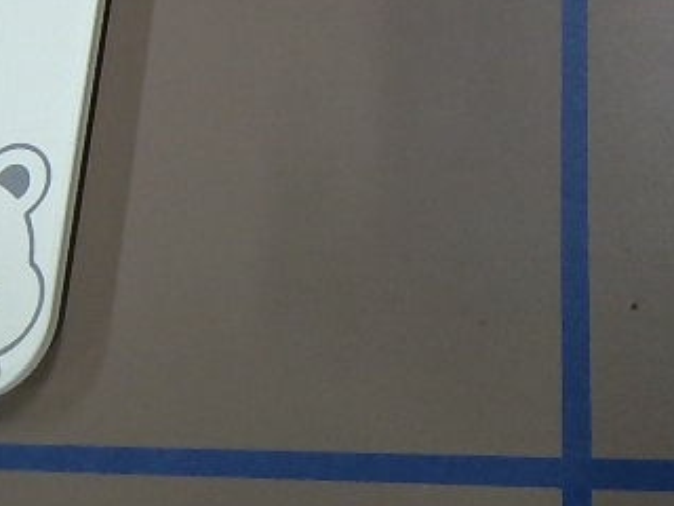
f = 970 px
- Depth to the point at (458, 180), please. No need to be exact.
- Roughly 369 mm from the viewpoint.
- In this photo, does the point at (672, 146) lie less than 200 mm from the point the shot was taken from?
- nope
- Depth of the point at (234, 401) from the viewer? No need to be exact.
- Roughly 377 mm.
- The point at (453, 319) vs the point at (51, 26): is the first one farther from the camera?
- nope
